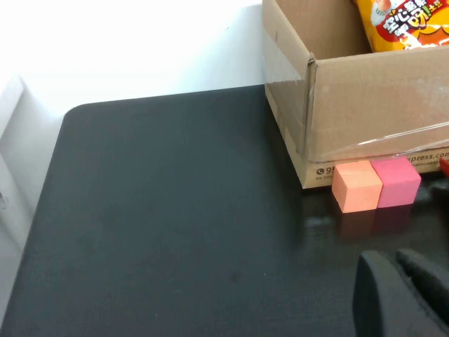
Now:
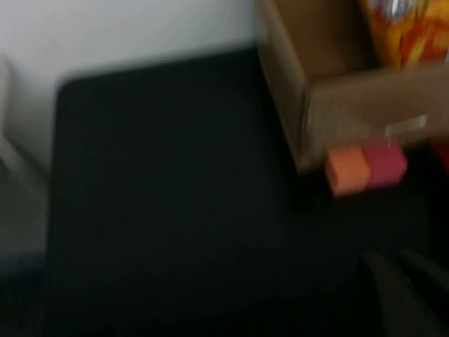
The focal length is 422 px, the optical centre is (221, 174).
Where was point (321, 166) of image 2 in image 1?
[328, 183]
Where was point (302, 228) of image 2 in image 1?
[306, 238]
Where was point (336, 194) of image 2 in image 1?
[345, 210]
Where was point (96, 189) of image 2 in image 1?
[87, 192]
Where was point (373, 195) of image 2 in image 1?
[385, 213]
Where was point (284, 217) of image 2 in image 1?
[287, 227]
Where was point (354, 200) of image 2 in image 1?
[364, 216]
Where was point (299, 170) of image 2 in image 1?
[304, 187]
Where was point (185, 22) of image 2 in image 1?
[199, 62]
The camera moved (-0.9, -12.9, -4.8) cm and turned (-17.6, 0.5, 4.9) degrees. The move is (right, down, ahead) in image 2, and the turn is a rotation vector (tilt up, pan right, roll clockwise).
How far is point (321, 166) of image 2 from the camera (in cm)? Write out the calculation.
Same point in image 1: (328, 183)
Lens distortion: small
With the camera's turn undone = (328, 183) rotated by (17.6, -0.5, -4.9) degrees = (323, 41)
Parallax in y = 41 − 166 = -125 px
Pixels from centre = 41 − 174 = -133 px
Depth = (focal length × move down − pixels from centre × move ahead) ÷ parallax = (422 × (-12.9) − (-133) × (-4.8)) ÷ (-125) = (-5443.8 − 638.4) ÷ (-125) = -6082.2 ÷ (-125) = 48.7 cm
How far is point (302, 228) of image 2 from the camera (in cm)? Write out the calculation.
Same point in image 1: (306, 238)
Lens distortion: small
With the camera's turn undone = (306, 238) rotated by (17.6, -0.5, -4.9) degrees = (302, 100)
Parallax in y = 100 − 228 = -128 px
Pixels from centre = 100 − 174 = -74 px
Depth = (focal length × move down − pixels from centre × move ahead) ÷ parallax = (422 × (-12.9) − (-74) × (-4.8)) ÷ (-128) = (-5443.8 − 355.2) ÷ (-128) = -5799 ÷ (-128) = 45.3 cm
